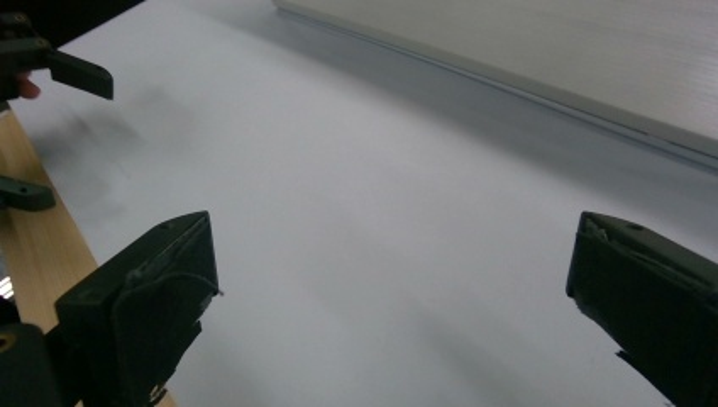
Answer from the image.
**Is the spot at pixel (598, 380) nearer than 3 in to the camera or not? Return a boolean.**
false

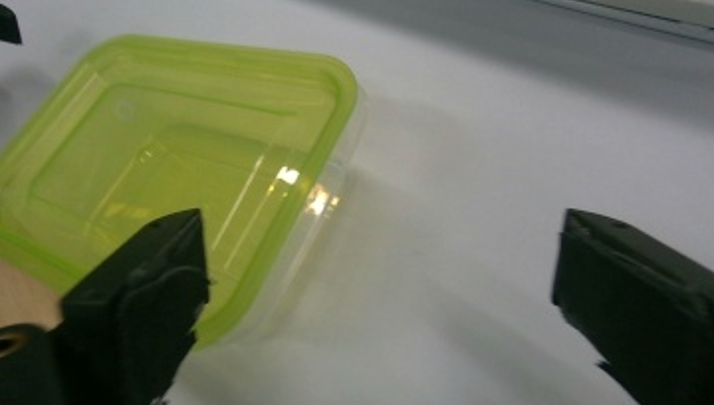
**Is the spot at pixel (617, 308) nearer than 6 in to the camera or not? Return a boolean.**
true

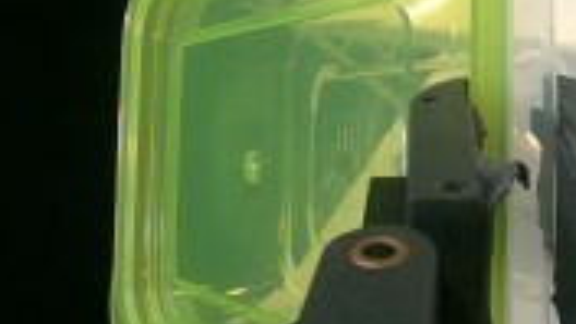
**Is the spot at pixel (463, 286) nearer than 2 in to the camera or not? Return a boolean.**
false

